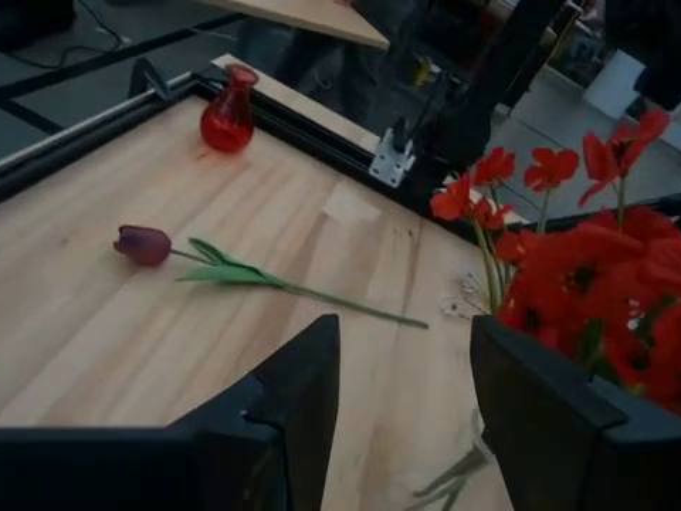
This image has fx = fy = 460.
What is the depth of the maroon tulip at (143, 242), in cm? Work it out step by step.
Actual size: about 3.6 cm
Opposite edges: (140, 266), (145, 228)
Size in the image = sqrt((145 - 140)^2 + (266 - 228)^2) = 38 px
Depth = focal length * actual size / size in the image = 460 * 3.6 / 38 = 43.6 cm
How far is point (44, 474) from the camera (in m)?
0.04
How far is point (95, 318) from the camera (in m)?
0.37
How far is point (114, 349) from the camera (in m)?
0.36
